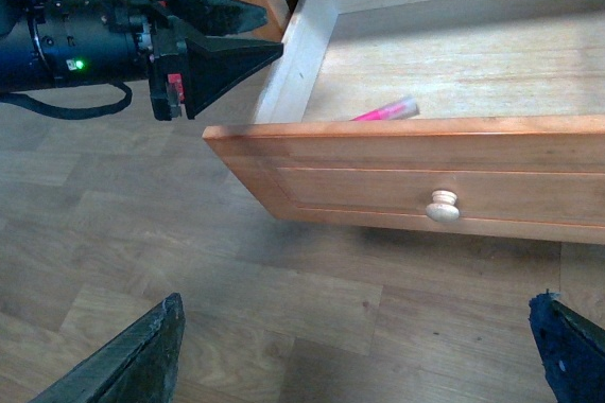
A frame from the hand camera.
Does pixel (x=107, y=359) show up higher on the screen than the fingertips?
No
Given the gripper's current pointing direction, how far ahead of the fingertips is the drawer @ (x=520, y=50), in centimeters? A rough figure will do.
36 cm
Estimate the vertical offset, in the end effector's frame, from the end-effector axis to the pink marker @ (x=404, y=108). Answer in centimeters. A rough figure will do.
Down: 5 cm
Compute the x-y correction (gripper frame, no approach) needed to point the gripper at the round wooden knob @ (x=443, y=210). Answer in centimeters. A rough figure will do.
Right: 9 cm / down: 9 cm
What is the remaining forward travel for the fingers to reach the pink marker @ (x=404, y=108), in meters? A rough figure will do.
0.34 m
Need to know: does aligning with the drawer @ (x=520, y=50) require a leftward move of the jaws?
No
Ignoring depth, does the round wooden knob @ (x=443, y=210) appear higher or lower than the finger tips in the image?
Higher
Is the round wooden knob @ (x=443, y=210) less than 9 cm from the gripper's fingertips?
No
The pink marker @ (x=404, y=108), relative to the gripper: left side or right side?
Right
